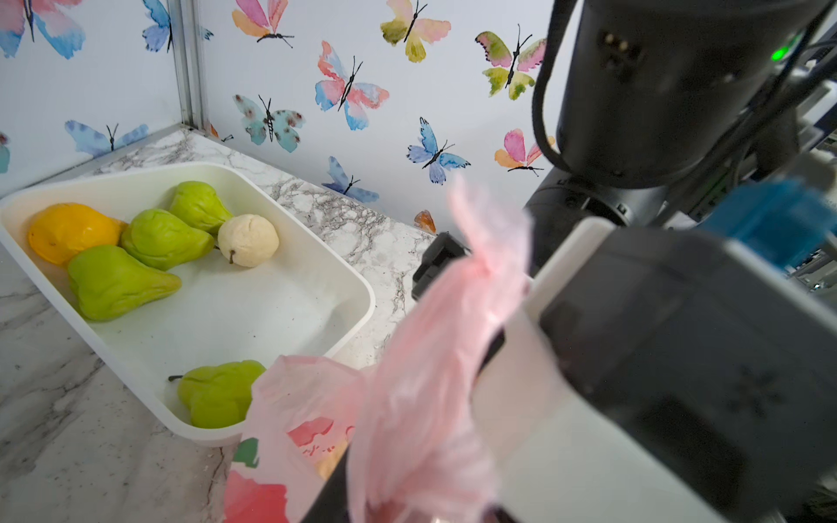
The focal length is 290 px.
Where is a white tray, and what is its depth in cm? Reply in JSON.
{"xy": [294, 306], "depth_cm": 42.6}
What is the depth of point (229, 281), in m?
0.409
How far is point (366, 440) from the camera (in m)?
0.073
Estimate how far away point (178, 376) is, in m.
0.316
